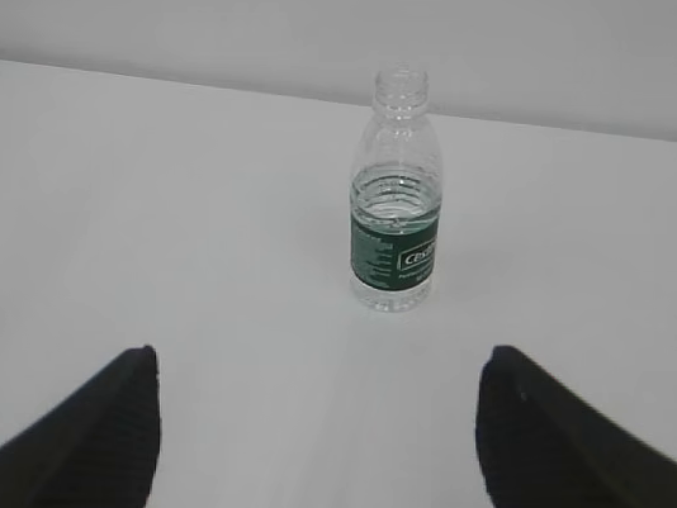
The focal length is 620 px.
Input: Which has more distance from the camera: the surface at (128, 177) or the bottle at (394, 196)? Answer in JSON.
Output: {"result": "surface at (128, 177)"}
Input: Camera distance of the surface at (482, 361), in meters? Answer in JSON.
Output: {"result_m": 0.418}
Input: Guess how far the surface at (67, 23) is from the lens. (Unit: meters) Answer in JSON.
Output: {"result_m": 0.667}
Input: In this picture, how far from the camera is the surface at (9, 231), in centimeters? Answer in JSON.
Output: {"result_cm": 50.4}
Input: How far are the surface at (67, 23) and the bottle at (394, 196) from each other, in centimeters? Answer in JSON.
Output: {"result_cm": 48.9}
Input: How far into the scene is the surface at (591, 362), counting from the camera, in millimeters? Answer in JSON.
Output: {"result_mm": 415}
